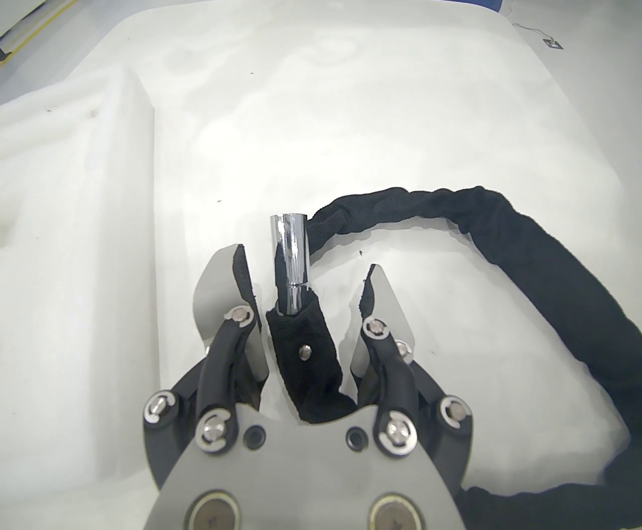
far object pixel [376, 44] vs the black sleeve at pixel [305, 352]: pixel [376, 44]
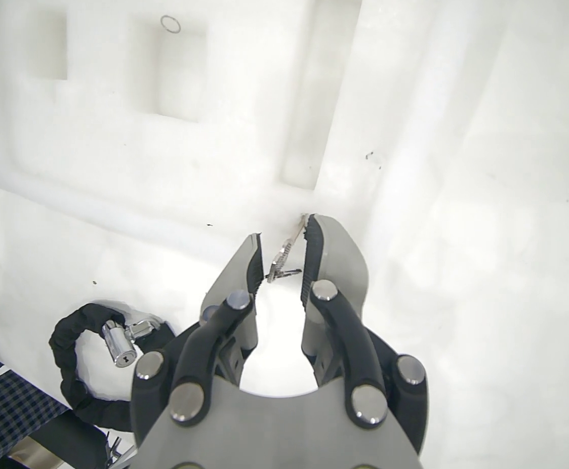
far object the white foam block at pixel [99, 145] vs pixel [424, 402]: the white foam block at pixel [99, 145]
